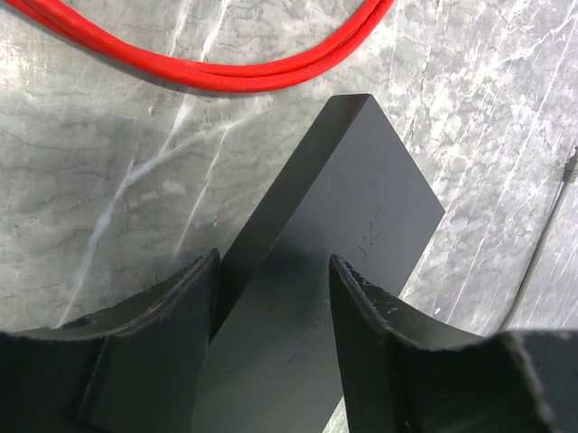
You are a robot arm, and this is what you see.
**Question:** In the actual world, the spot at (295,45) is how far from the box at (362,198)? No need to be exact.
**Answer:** about 7 centimeters

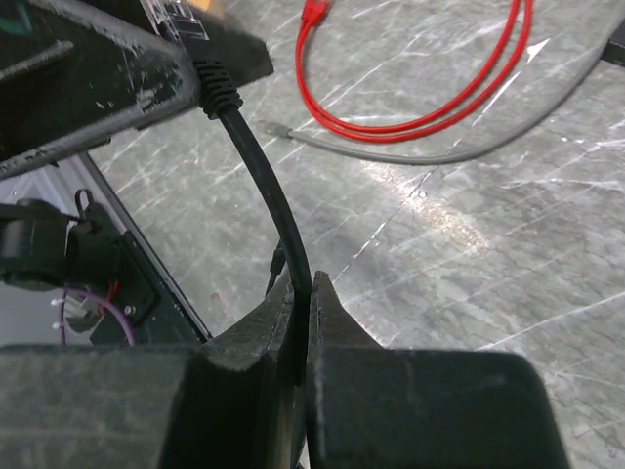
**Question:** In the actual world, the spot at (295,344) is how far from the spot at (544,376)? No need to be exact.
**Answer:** about 26 centimeters

